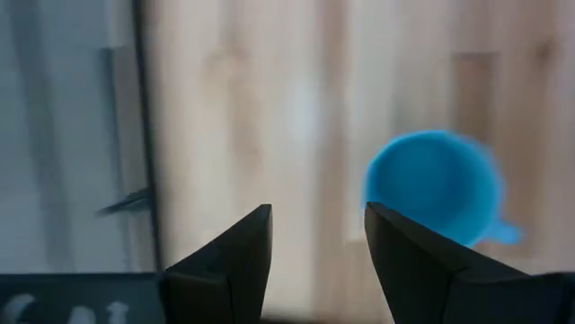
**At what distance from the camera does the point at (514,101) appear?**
26.0 cm

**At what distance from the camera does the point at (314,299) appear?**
33.9 cm

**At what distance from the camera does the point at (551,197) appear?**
26.1 cm

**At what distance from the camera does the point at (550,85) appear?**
25.2 cm

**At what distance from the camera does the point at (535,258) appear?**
27.0 cm

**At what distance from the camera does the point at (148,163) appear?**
36.7 cm

